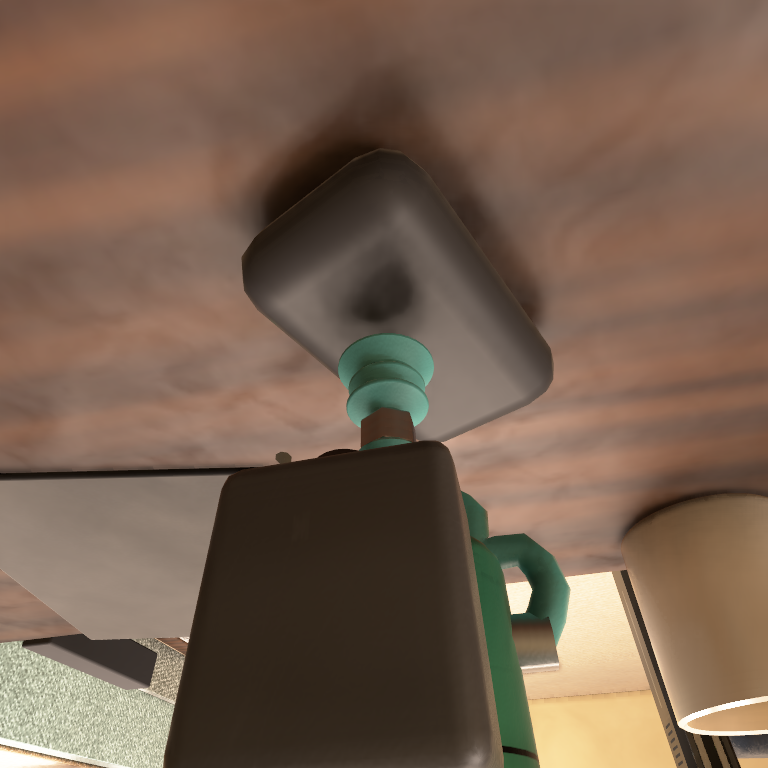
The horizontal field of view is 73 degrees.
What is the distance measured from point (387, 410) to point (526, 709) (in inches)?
2.45

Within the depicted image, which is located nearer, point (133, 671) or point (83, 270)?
point (83, 270)

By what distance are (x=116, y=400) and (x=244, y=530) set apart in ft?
0.542

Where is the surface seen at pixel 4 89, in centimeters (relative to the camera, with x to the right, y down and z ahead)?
(-9.0, -6.9, 12.3)

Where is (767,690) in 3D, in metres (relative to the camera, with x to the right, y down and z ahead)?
(0.154, 0.123, 0.208)

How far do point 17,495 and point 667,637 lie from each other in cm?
31.5

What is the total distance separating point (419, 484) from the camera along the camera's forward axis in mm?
62

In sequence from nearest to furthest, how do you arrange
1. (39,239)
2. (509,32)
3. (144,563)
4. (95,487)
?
(509,32)
(39,239)
(95,487)
(144,563)

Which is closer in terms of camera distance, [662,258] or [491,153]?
[491,153]

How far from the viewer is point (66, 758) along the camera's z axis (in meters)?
1.705

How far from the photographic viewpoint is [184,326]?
17.7 centimetres

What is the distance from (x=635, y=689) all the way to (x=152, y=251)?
4.586m

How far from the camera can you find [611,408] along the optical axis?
8.46 inches

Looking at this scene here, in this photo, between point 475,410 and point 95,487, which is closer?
point 475,410

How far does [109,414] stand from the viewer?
209 millimetres

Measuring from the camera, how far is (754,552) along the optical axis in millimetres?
241

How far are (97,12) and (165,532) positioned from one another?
23.2 centimetres

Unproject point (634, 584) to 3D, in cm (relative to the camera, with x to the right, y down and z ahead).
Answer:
(13.6, 10.9, 28.3)

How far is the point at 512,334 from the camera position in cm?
15.1

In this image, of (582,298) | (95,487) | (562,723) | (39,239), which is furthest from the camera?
(562,723)

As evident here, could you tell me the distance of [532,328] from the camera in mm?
160

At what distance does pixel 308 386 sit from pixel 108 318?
0.072 meters

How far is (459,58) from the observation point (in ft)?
0.395
